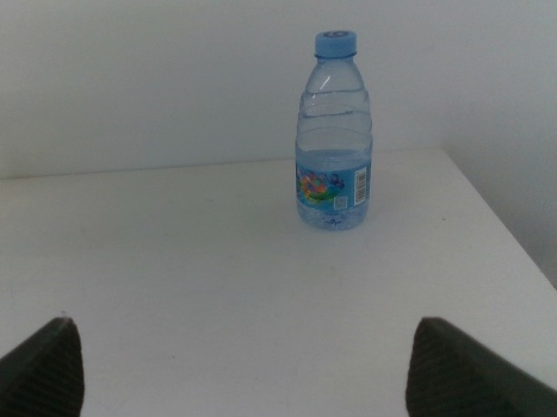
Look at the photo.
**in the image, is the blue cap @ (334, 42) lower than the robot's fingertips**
No.

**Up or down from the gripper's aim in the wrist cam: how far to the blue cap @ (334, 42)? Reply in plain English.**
Just 5.5 centimeters up.

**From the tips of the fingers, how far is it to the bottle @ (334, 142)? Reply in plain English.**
About 35.8 centimeters from the bottle @ (334, 142).

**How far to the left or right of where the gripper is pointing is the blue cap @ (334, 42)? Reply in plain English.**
My estimate is 8.5 centimeters right.

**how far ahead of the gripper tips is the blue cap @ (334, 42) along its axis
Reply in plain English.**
34.8 centimeters in the pointing direction.

